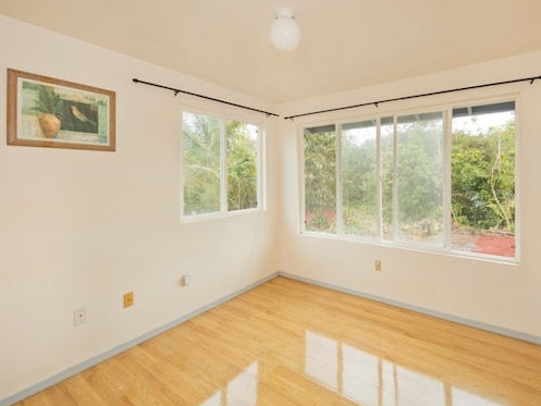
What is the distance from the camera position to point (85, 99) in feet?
7.49

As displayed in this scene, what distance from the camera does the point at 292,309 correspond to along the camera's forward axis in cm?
309

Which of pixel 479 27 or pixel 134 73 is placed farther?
pixel 134 73

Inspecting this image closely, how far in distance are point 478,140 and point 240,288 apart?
301 centimetres

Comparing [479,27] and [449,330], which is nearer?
[479,27]

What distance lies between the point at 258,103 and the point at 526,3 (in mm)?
2715

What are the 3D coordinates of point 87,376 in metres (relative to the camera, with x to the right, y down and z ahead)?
(-1.31, 1.25, 2.20)

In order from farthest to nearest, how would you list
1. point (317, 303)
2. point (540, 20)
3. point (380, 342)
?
point (317, 303) > point (380, 342) > point (540, 20)

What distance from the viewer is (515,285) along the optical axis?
91.1 inches

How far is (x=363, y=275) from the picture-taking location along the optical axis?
3291 millimetres

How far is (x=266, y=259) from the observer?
13.0 feet

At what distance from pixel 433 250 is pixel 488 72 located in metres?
1.72

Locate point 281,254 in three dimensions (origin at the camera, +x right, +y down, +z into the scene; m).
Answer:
(0.18, 0.74, 4.14)

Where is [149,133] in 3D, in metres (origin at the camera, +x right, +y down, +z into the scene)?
(-1.06, -0.62, 2.67)

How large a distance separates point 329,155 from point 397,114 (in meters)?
0.95

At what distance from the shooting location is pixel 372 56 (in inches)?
93.5

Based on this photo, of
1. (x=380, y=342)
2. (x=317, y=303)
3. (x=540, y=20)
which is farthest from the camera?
(x=317, y=303)

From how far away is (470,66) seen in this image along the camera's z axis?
8.17 ft

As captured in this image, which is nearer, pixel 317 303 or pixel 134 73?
pixel 134 73

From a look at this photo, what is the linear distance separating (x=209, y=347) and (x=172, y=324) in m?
0.57

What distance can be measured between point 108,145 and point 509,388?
338cm

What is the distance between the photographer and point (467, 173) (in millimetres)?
2595

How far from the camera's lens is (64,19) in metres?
1.97
